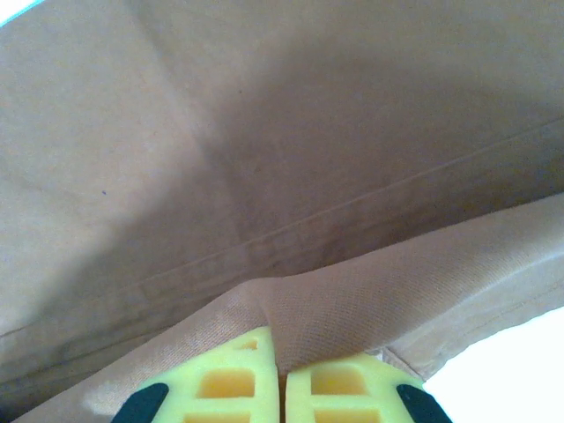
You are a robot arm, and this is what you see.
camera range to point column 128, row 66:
187mm
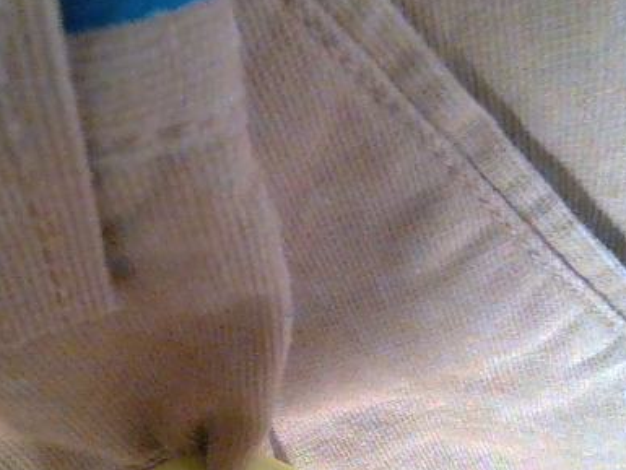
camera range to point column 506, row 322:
112mm
